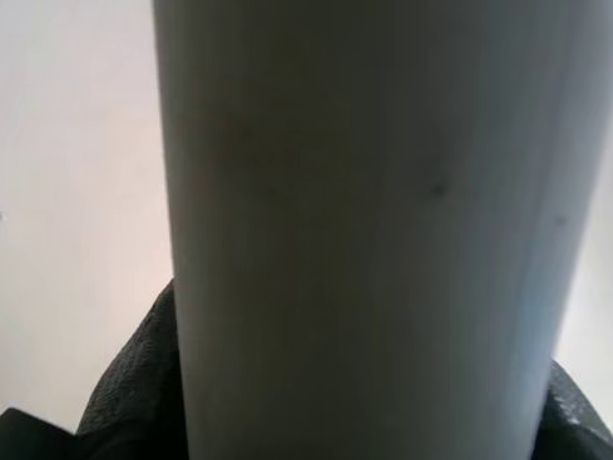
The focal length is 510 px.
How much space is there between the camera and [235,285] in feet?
0.19

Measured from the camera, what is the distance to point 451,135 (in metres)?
0.05

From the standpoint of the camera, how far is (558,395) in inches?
2.78

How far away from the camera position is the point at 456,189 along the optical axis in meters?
0.05

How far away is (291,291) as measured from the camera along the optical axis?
0.06m

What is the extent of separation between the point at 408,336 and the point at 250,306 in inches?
0.69

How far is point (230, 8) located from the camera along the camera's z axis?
4.9cm

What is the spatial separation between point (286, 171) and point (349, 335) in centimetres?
1.9

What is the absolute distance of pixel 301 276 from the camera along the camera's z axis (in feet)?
0.18

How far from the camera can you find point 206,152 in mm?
55

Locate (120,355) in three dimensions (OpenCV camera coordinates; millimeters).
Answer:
(-27, 18, 74)

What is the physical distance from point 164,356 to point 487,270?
1.70 inches

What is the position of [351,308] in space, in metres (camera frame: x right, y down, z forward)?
(0.005, 0.008, 0.055)

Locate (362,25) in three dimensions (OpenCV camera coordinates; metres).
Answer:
(0.005, -0.019, 0.046)

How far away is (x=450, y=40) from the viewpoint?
4.7 centimetres
